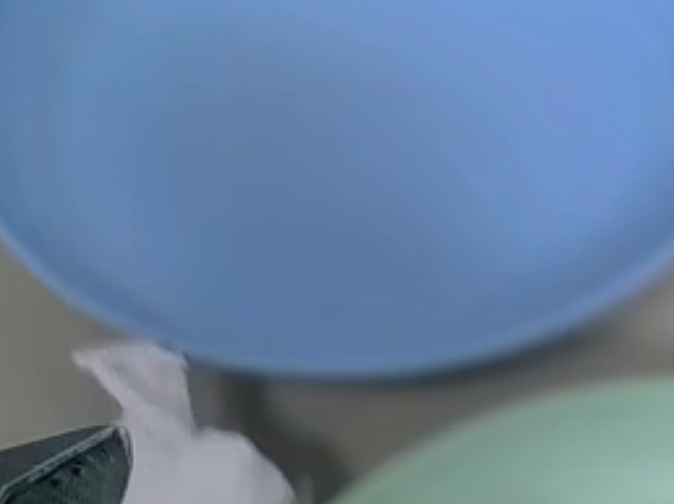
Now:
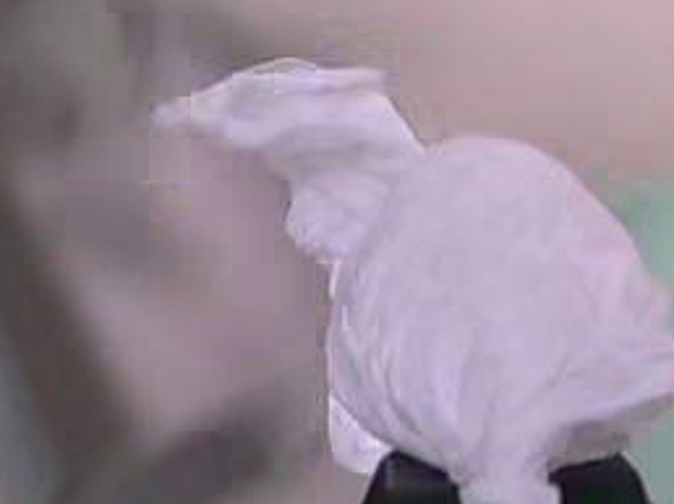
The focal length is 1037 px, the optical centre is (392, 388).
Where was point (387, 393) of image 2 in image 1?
moved
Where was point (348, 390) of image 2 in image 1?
moved
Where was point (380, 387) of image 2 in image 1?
moved
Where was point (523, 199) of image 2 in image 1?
moved
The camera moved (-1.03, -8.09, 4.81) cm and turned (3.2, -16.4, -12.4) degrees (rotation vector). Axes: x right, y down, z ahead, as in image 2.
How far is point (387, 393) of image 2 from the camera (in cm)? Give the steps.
Match in image 1: it moved, so can't triangulate
Estimated depth: about 8.2 cm
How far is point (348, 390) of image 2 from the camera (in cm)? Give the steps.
Match in image 1: it moved, so can't triangulate
Estimated depth: about 8.7 cm
